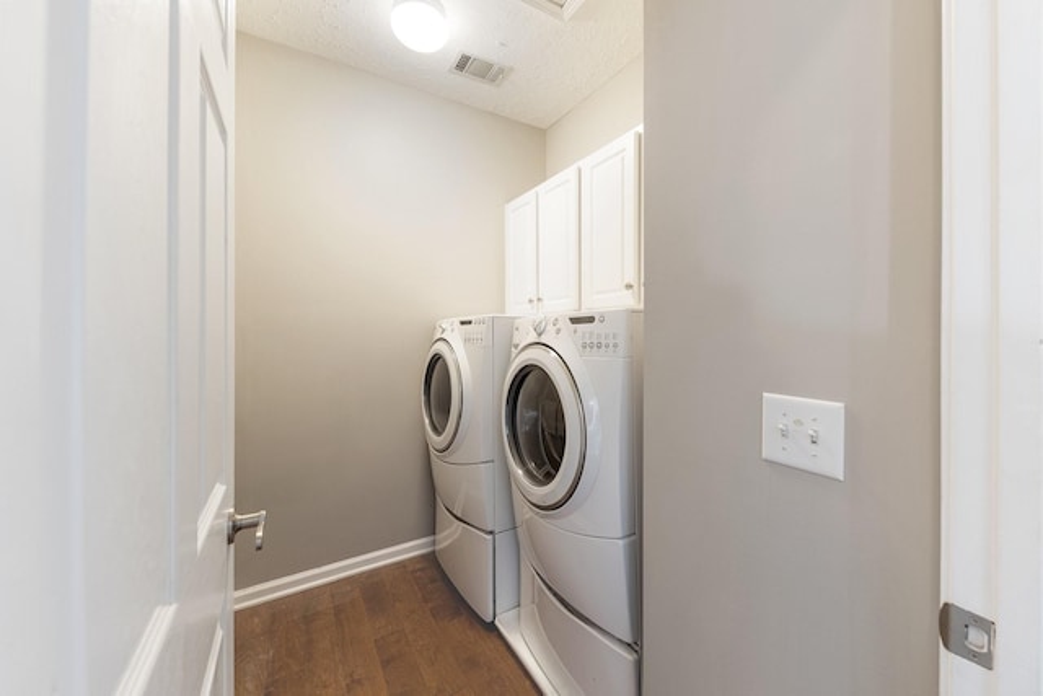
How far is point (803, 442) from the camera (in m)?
0.67
